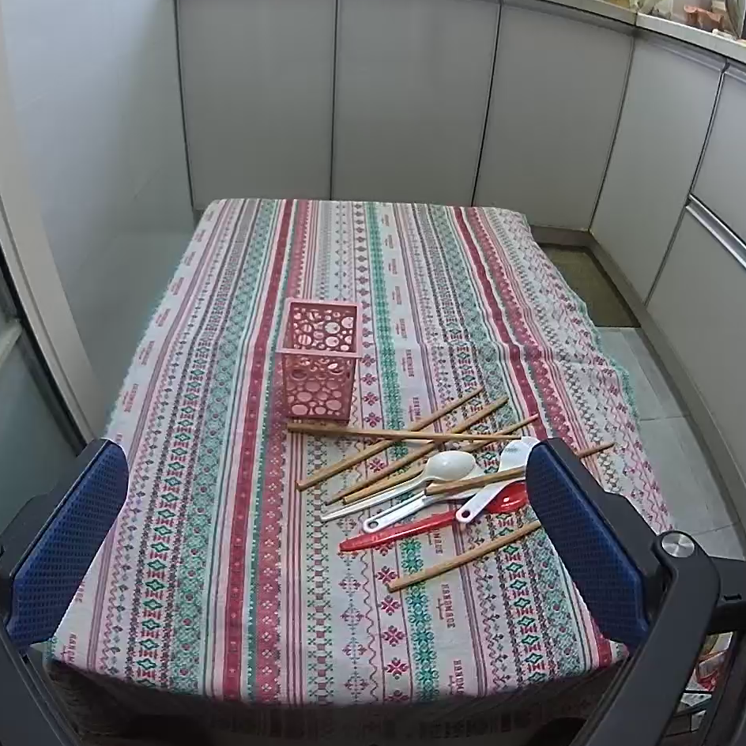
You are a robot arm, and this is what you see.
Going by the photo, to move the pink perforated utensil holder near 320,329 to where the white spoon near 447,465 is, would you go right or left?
right
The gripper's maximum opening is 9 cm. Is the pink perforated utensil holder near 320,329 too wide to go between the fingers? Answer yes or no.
no
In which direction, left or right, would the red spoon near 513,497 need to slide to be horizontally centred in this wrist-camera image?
left
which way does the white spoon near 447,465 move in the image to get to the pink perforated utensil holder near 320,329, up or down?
up
